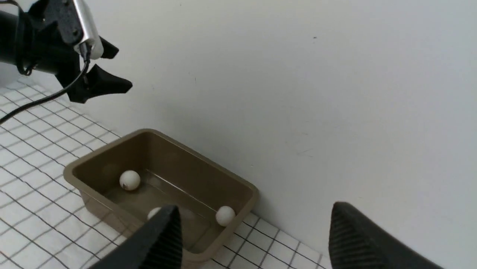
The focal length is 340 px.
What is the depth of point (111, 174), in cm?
69.3
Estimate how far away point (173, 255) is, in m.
0.11
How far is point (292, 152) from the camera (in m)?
0.65
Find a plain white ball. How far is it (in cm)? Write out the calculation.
Pixel: (226, 214)
Edges: (217, 222), (231, 208)
Span in pixels = √((231 − 217)² + (222 − 208)²) = 20 px
Physical span ≈ 3.9 cm
Distance = focal length × physical span / span in pixels = 340 × 3.9 / 20 = 66.3 cm
